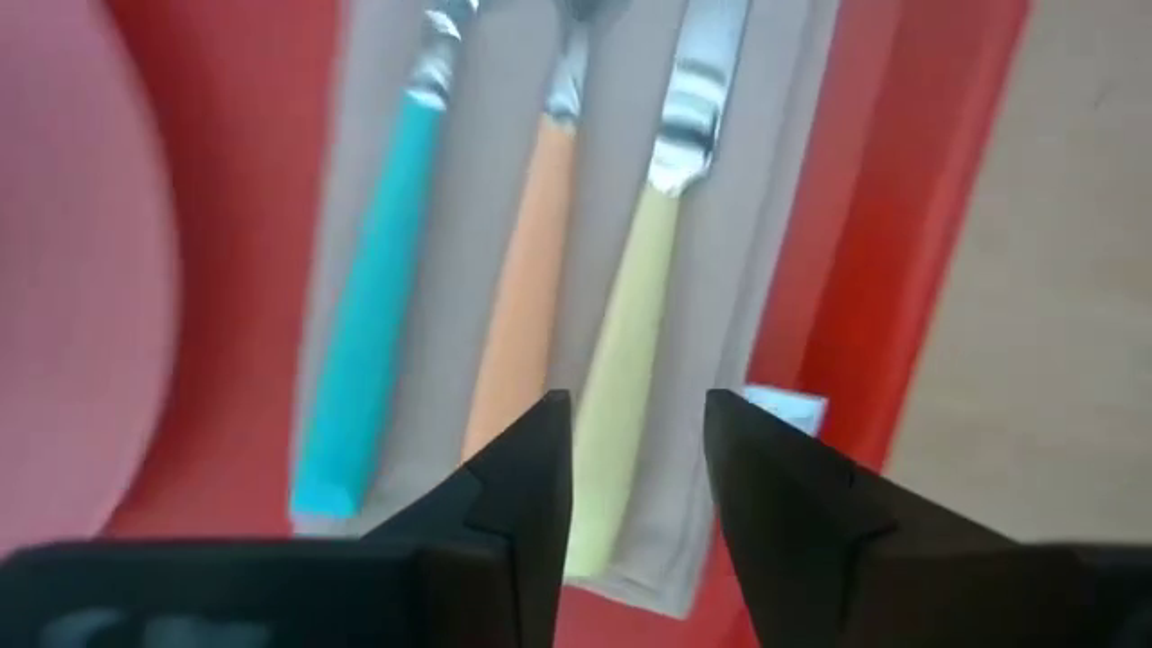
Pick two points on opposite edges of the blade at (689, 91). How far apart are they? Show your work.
Physical span: about 1.5 cm
Edges: (668, 87), (726, 100)
Apparent span = sqrt((726 - 668)^2 + (100 - 87)^2) = 59 px
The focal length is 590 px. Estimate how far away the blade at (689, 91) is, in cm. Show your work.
Depth = focal length * physical span / apparent span = 590 * 1.5 / 59 = 15.0 cm
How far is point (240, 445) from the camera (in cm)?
16.5
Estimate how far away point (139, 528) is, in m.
0.17
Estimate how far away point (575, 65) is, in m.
0.15
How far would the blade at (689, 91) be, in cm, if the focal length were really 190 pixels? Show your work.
Depth = focal length * physical span / apparent span = 190 * 1.5 / 59 = 4.8 cm
